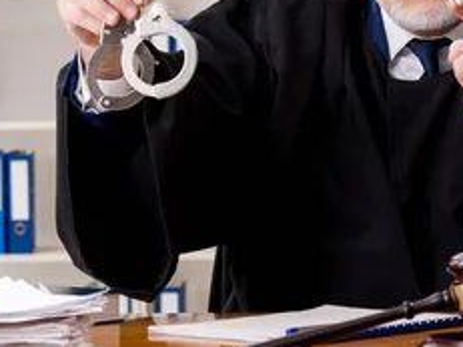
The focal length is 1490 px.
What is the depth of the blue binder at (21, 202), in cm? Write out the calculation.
Endpoints: (20, 151), (20, 254)
True size ~ 30.5 cm
Apparent size = 254 - 151 = 103 px
Depth = focal length * true size / apparent size = 1490 * 30.5 / 103 = 441.2 cm
